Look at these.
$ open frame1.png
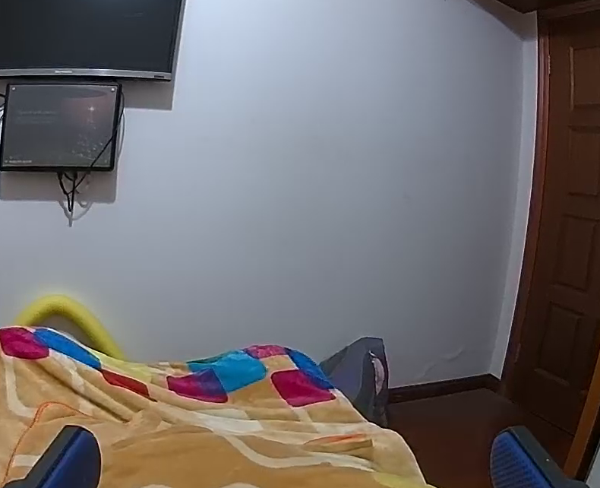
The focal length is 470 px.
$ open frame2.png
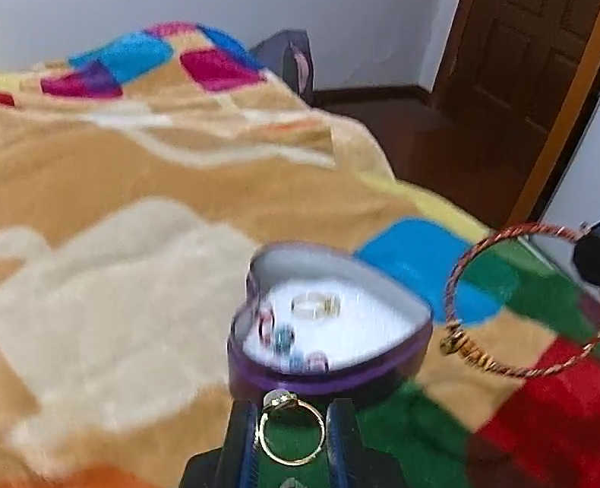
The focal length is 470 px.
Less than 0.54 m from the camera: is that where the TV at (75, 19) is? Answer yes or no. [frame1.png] No
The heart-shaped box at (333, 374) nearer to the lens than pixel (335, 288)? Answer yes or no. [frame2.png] Yes
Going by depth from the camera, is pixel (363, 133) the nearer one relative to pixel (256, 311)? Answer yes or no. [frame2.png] No
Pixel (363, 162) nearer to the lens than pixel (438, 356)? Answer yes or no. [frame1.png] Yes
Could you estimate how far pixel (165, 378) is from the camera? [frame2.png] Pixel (165, 378) sits about 0.21 m away.
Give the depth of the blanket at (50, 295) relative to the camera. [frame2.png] The camera is 0.24 m from the blanket at (50, 295).
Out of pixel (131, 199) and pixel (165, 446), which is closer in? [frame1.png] Pixel (165, 446) is in front.
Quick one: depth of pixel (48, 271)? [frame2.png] Its depth is about 0.25 m.
